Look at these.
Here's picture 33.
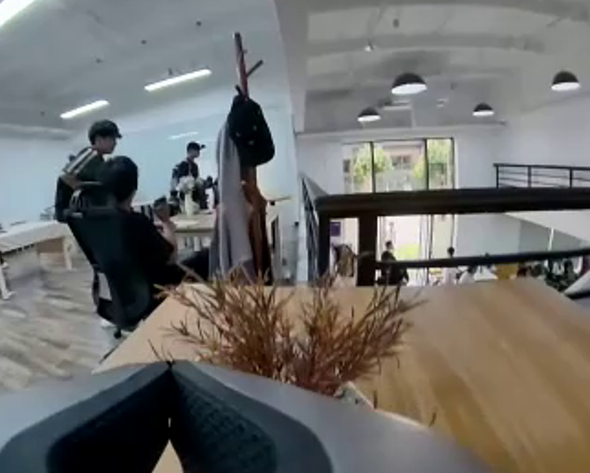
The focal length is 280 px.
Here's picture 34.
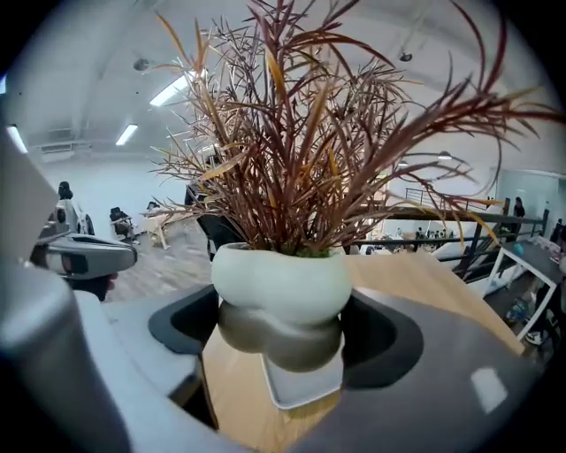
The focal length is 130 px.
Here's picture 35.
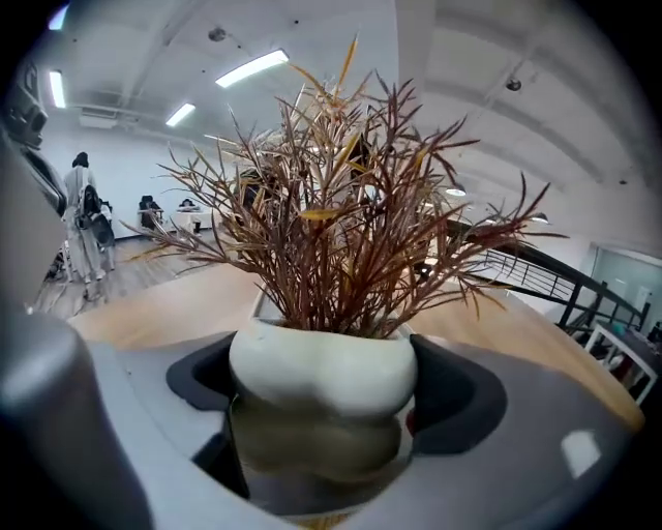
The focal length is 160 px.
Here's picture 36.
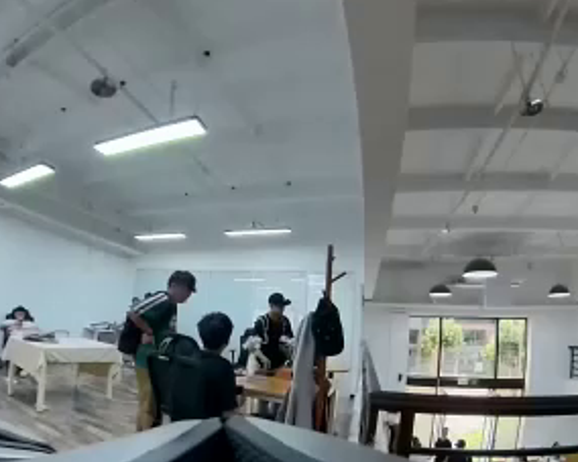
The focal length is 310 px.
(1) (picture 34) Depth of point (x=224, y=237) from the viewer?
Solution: 129.9 cm
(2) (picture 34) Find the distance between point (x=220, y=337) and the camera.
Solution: 30.6 cm
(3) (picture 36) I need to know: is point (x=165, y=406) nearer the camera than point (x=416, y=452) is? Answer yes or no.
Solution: no
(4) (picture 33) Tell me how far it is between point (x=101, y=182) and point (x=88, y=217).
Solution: 19.1 cm
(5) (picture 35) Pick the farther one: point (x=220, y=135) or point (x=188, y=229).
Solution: point (x=220, y=135)
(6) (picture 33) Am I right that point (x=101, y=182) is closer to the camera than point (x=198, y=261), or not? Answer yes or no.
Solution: yes
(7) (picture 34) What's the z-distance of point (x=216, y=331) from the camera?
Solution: 32.3 cm
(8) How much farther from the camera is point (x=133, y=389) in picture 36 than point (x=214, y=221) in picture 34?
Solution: 271.4 cm
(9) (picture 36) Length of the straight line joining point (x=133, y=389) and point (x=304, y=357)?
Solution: 391.8 cm
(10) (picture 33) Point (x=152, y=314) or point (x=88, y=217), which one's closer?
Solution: point (x=152, y=314)
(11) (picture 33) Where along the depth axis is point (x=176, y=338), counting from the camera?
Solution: 57.0 cm
